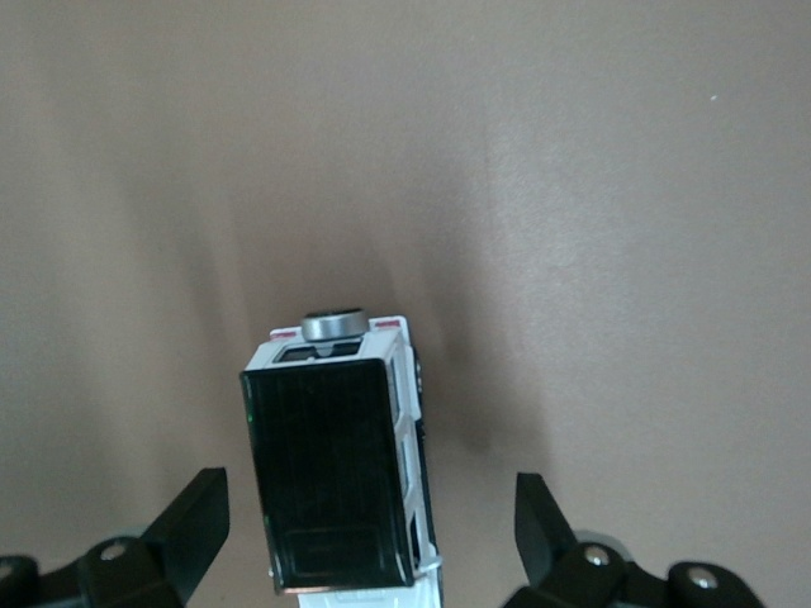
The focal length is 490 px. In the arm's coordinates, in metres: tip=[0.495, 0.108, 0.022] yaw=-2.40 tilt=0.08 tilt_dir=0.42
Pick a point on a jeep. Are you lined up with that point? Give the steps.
Jeep: pixel (340, 462)
Spot straight below the gripper: (376, 484)
Offset right in the image ≈ -0.006 m
Offset up in the image ≈ 0.019 m
Image right, in the arm's axes = (cos(yaw), sin(yaw)) = (cos(-2.40), sin(-2.40)) = (-0.737, -0.675)
Image up, in the arm's axes = (-sin(yaw), cos(yaw)) = (0.675, -0.737)
Move = offset right * image right + offset up * image up = -0.006 * (-0.737, -0.675) + 0.019 * (0.675, -0.737) = (0.017, -0.010) m
Goal = tip + move = (0.495, 0.108) + (0.017, -0.010) = (0.512, 0.098) m
Distance to move = sqrt(0.017^2 + (-0.010)^2) = 0.01972 m
Lined up (within 0.02 m)? 0.01972 < 0.02, so yes
